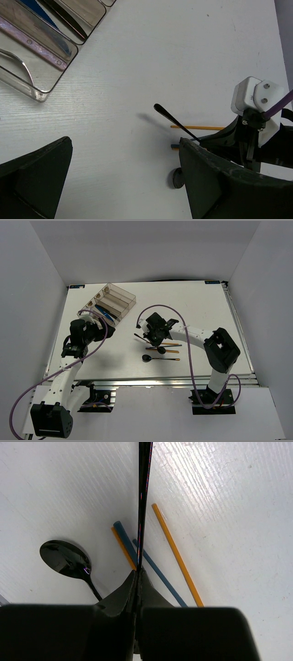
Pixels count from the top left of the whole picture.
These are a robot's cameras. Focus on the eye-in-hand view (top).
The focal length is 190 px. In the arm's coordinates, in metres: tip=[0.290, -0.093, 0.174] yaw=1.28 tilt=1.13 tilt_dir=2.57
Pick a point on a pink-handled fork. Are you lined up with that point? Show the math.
Pink-handled fork: at (26, 42)
Going straight down, the gripper lands at: (72, 146)
Error right in the image ≈ -0.074 m
Error up in the image ≈ 0.143 m
Image right, in the arm's axes = (cos(yaw), sin(yaw)) = (cos(1.28), sin(1.28)) = (0.287, 0.958)
Image up, in the arm's axes = (-sin(yaw), cos(yaw)) = (-0.958, 0.287)
Move = error right * image right + error up * image up = -0.074 * (0.287, 0.958) + 0.143 * (-0.958, 0.287) = (-0.158, -0.030) m
Target = tip + move = (0.290, -0.093) + (-0.158, -0.030) = (0.132, -0.123) m
Length of the move = sqrt((-0.158)^2 + (-0.030)^2) = 0.161 m
Lined up (within 0.02 m)? 0.161 >= 0.02, so no
